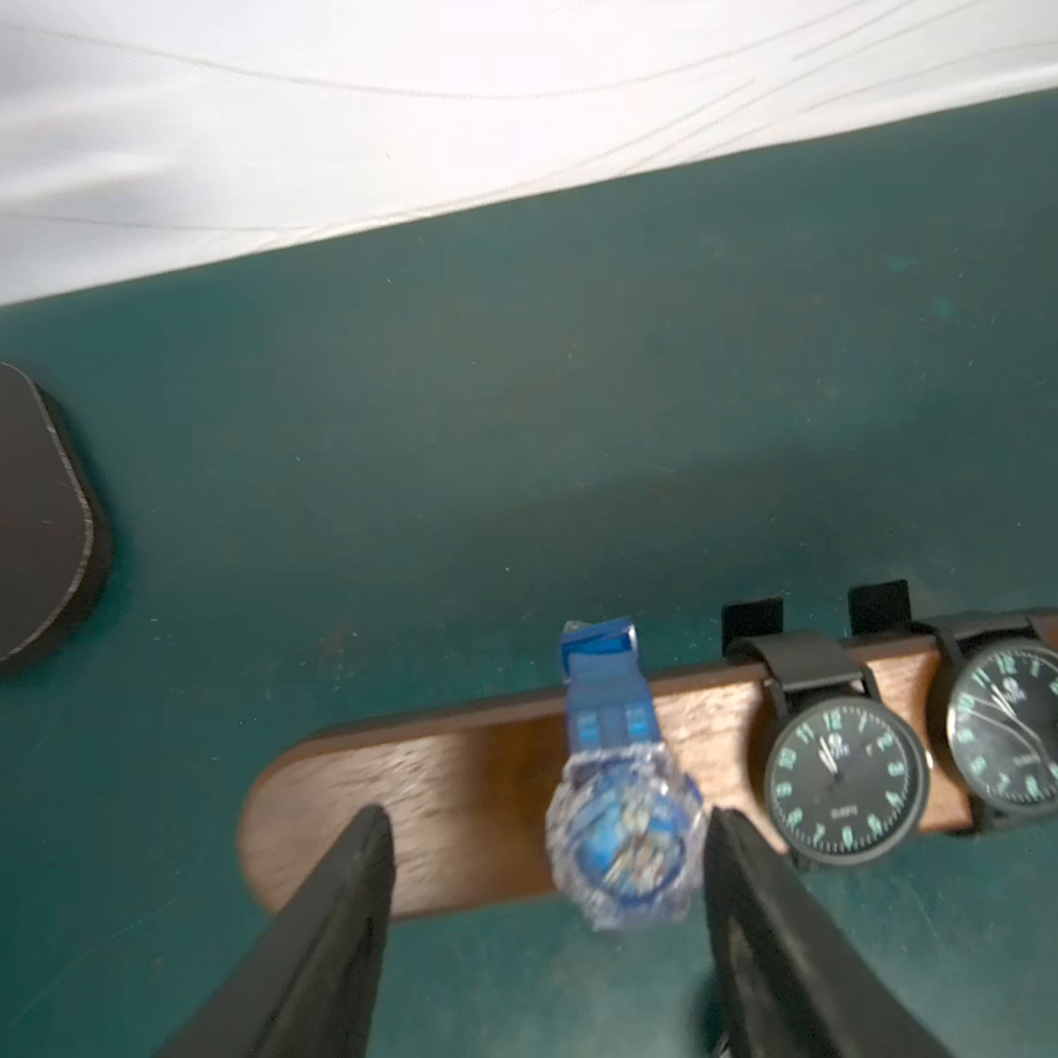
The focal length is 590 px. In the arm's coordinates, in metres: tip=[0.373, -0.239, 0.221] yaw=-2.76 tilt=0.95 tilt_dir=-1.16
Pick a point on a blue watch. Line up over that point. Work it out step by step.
Blue watch: pixel (629, 843)
Where the gripper would land: (558, 842)
Offset right in the picture ≈ 0.016 m
Offset up in the picture ≈ 0.000 m
Picture right, in the arm's axes = (cos(yaw), sin(yaw)) = (cos(-2.76), sin(-2.76)) = (-0.928, -0.372)
Picture up, in the arm's axes = (-sin(yaw), cos(yaw)) = (0.372, -0.928)
Move = offset right × picture right + offset up × picture up = 0.016 × (-0.928, -0.372) + 0.000 × (0.372, -0.928) = (-0.015, -0.006) m
Goal = tip + move = (0.373, -0.239) + (-0.015, -0.006) = (0.358, -0.245) m
Length of the move = √((-0.015)² + (-0.006)²) = 0.016 m
Lined up before moving (within 0.02 m)? 0.016 < 0.02, so yes
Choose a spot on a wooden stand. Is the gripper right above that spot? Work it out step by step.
Wooden stand: pixel (444, 789)
Where the gripper would land: (558, 842)
Offset right in the picture ≈ -0.029 m
Offset up in the picture ≈ 0.012 m
Picture right, in the arm's axes = (cos(yaw), sin(yaw)) = (cos(-2.76), sin(-2.76)) = (-0.928, -0.372)
Picture up, in the arm's axes = (-sin(yaw), cos(yaw)) = (0.372, -0.928)
Move = offset right × picture right + offset up × picture up = -0.029 × (-0.928, -0.372) + 0.012 × (0.372, -0.928) = (0.031, 0.000) m
Goal = tip + move = (0.373, -0.239) + (0.031, 0.000) = (0.404, -0.239) m
Length of the move = √(0.031² + 0.000²) = 0.031 m
Lined up (within 0.02 m)? 0.031 ≥ 0.02, so no
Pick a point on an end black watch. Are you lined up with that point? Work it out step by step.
End black watch: pixel (1026, 729)
Where the gripper would land: (558, 842)
Offset right in the picture ≈ 0.115 m
Offset up in the picture ≈ 0.023 m
Picture right, in the arm's axes = (cos(yaw), sin(yaw)) = (cos(-2.76), sin(-2.76)) = (-0.928, -0.372)
Picture up, in the arm's axes = (-sin(yaw), cos(yaw)) = (0.372, -0.928)
Move = offset right × picture right + offset up × picture up = 0.115 × (-0.928, -0.372) + 0.023 × (0.372, -0.928) = (-0.098, -0.064) m
Goal = tip + move = (0.373, -0.239) + (-0.098, -0.064) = (0.275, -0.303) m
Length of the move = √((-0.098)² + (-0.064)²) = 0.117 m
Lined up (within 0.02 m)? 0.117 ≥ 0.02, so no
